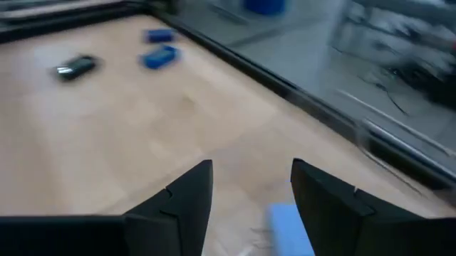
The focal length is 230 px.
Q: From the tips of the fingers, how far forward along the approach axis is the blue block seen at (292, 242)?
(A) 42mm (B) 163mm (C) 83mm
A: A
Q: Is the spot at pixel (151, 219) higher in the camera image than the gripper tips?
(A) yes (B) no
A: B
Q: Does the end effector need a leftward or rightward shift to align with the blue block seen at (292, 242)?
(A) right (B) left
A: A
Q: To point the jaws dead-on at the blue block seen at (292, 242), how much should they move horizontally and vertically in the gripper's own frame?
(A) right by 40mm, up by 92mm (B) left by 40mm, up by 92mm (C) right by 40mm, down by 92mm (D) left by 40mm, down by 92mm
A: C
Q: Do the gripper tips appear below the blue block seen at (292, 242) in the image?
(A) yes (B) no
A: B
